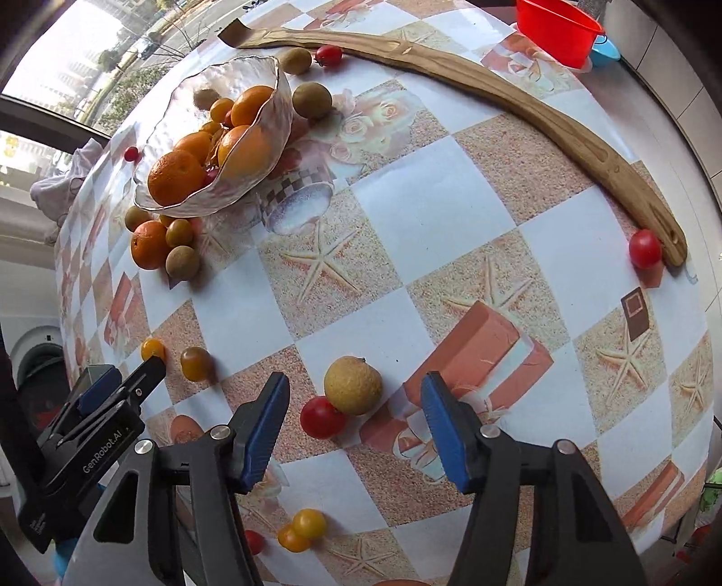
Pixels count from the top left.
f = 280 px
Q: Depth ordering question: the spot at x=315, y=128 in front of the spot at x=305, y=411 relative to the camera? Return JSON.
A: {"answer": false}
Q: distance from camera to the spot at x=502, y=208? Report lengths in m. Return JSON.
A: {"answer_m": 0.12}
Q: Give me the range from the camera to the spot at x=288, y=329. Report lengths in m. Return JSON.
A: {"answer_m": 0.15}
